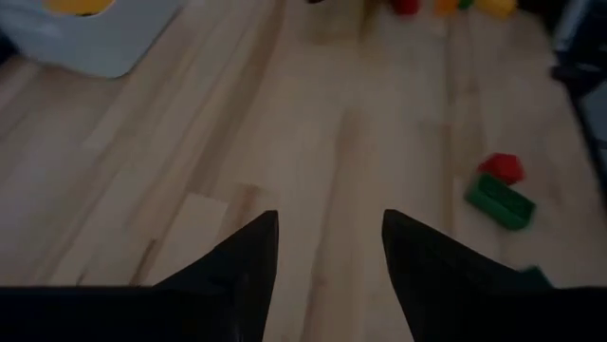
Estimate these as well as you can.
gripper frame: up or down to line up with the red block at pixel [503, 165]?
In the tool frame, the vertical direction toward the red block at pixel [503, 165] is down.
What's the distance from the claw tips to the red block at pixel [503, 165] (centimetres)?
The red block at pixel [503, 165] is 31.3 centimetres away.
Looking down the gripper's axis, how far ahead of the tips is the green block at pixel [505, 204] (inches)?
Approximately 7.7 inches.
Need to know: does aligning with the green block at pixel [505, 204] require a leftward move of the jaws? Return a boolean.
False
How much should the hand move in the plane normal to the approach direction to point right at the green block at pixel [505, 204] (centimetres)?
The sideways and vertical offset from the gripper's axis to the green block at pixel [505, 204] is 20.0 centimetres right and 8.5 centimetres down.
